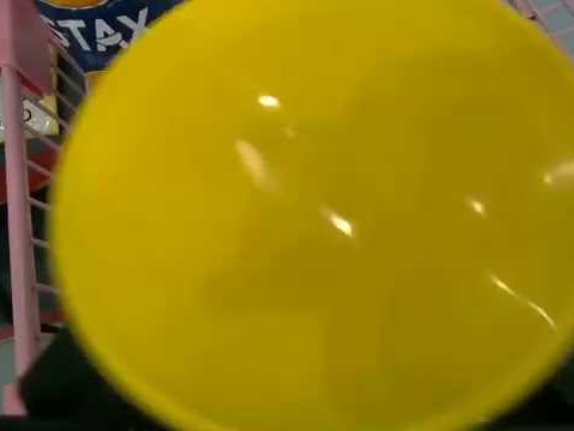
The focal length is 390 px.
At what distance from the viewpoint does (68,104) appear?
45.5cm

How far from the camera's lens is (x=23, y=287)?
0.153 m

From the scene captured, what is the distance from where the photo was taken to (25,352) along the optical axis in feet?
0.474

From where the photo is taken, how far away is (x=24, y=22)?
0.695 ft

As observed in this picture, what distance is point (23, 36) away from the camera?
20.6 centimetres

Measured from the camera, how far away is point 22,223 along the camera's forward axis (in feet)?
0.543

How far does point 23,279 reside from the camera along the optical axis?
15.5cm

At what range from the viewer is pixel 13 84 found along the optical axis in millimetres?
189

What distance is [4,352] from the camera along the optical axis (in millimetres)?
947
